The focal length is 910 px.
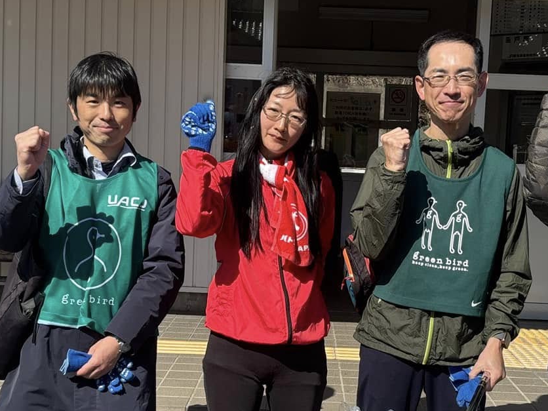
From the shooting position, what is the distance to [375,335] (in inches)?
114

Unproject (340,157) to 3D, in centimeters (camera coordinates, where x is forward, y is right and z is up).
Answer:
(859, 63, 44)

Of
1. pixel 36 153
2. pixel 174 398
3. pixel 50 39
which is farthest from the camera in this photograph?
pixel 50 39

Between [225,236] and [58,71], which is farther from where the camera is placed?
[58,71]

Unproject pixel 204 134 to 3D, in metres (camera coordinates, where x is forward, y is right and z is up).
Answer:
(2.80, -0.21, 0.21)

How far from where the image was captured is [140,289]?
2.94m

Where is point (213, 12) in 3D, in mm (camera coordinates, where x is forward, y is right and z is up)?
(6903, -446, 1429)

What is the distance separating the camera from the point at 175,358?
5.32 m

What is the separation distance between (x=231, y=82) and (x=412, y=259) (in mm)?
4415

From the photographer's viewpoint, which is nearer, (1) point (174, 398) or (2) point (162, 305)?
(2) point (162, 305)

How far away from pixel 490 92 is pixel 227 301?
465cm

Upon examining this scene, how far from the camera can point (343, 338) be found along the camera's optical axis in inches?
243

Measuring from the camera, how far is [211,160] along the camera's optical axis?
111 inches

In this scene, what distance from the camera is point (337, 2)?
8.53m

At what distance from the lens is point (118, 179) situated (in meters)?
2.99

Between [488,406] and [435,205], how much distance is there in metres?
1.92

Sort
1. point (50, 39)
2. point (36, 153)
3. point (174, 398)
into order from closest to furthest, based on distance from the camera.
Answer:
1. point (36, 153)
2. point (174, 398)
3. point (50, 39)

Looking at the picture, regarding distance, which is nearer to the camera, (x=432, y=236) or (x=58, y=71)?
(x=432, y=236)

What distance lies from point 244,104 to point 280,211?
14.1 ft

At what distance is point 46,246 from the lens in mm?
2924

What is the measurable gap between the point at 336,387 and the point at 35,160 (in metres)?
2.50

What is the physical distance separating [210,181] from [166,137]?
425cm

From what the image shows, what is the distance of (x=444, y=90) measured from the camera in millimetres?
2775
